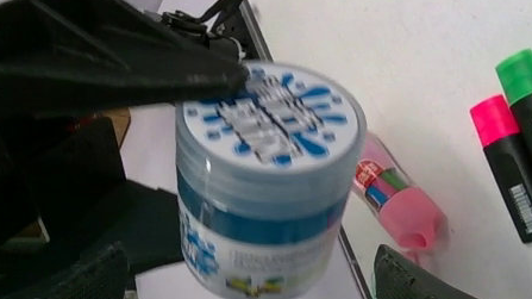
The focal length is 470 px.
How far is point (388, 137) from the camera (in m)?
0.421
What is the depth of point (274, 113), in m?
0.154
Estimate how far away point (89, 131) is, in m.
0.211
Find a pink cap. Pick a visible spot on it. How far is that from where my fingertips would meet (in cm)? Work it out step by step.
Where the fingertips would meet: at (250, 252), depth ~ 14.9 cm
Pink cap: at (493, 120), depth ~ 32.8 cm
Ahead = object depth - fingertip depth = 32.8 - 14.9 = 17.9 cm
Right of the fingertips ~ 16.4 cm
Down from the fingertips ~ -7.3 cm
Total distance = sqrt(ahead**2 + right**2 + down**2) = sqrt(17.9**2 + 16.4**2 + (-7.3)**2) = 25.4 cm
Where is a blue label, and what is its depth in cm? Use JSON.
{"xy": [252, 231], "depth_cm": 15.0}
